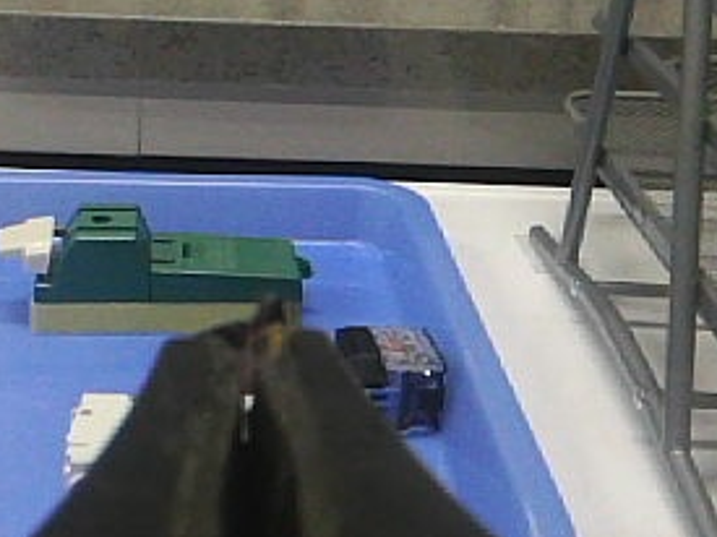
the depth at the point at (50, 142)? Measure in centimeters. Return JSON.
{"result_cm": 75.1}
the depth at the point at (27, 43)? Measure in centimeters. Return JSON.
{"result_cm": 71.8}
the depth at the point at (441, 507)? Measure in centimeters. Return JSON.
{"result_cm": 8.8}
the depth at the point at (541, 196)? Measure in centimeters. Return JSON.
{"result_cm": 75.5}
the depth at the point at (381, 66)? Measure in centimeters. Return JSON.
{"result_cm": 74.1}
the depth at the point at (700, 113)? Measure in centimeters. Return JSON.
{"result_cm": 46.3}
